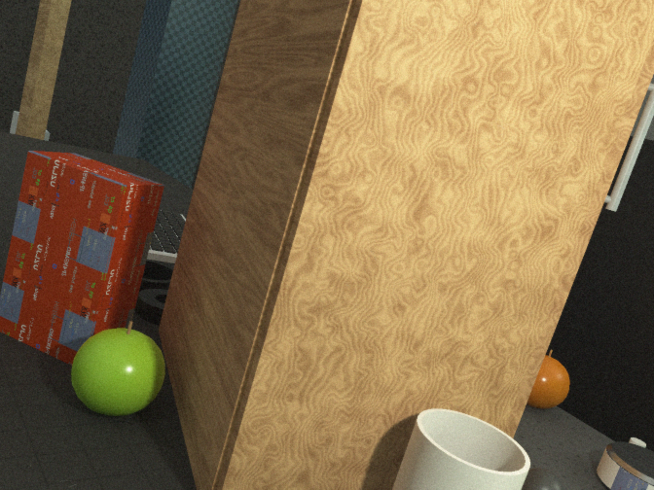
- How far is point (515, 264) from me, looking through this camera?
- 41.2 centimetres
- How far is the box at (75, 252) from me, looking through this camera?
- 51.8 centimetres
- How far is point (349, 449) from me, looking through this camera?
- 40.7 centimetres
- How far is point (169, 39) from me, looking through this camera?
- 212.7 centimetres
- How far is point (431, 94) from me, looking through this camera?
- 35.4 centimetres
